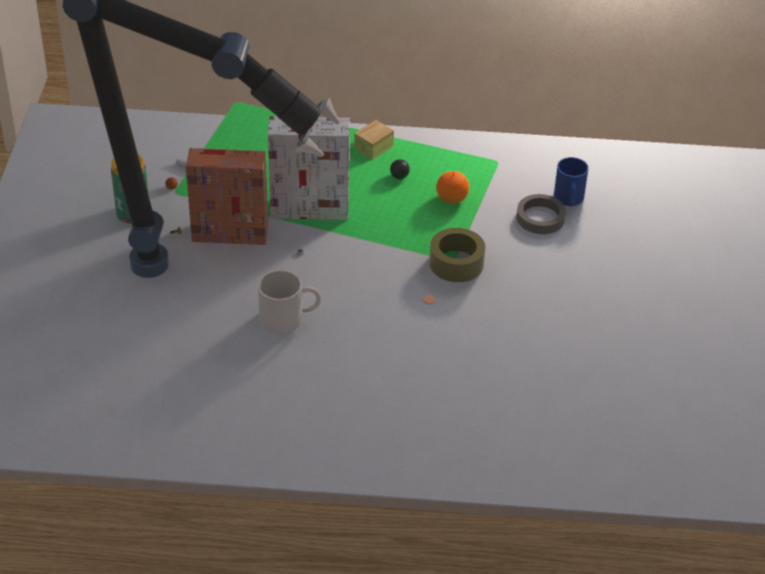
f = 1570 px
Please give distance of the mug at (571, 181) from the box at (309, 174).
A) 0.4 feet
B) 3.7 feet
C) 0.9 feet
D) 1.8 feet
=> D) 1.8 feet
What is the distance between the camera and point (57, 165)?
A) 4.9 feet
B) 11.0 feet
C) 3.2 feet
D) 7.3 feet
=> B) 11.0 feet
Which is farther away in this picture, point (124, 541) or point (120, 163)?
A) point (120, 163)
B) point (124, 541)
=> B) point (124, 541)
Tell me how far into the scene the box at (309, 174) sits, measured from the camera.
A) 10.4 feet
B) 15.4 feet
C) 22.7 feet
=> A) 10.4 feet
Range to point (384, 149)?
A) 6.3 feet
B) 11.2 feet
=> B) 11.2 feet
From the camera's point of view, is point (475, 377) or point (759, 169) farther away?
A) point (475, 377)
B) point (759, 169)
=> B) point (759, 169)
